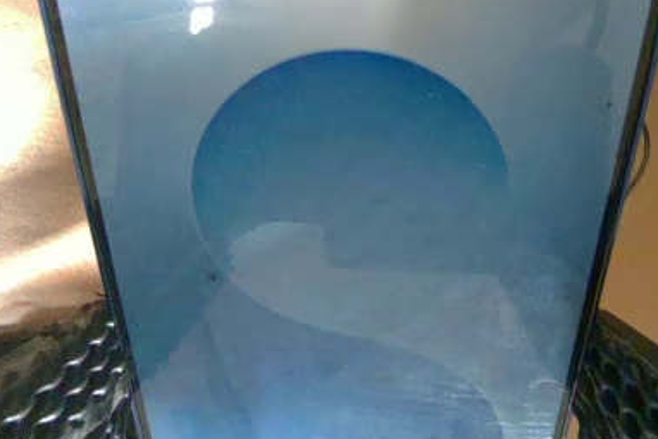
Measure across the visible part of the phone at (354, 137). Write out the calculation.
Real size ≈ 7.7 cm
Endpoints: (71, 137), (636, 137)
Size in pixels = 636 - 71 = 565 px
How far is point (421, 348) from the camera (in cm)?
8.8
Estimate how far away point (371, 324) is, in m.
0.09
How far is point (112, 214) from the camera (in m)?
0.08
